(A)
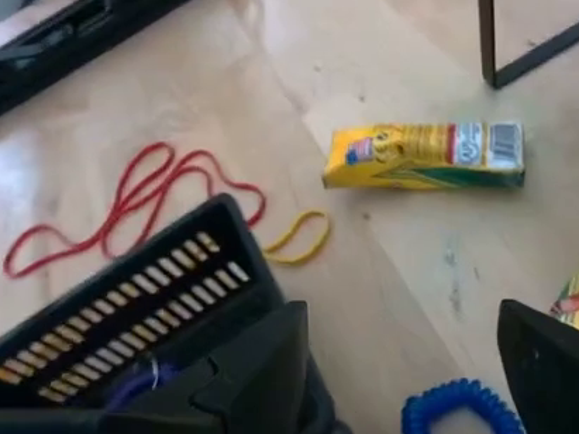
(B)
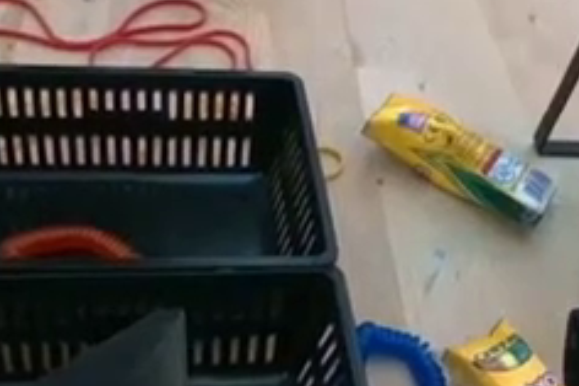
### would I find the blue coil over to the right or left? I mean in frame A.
Right

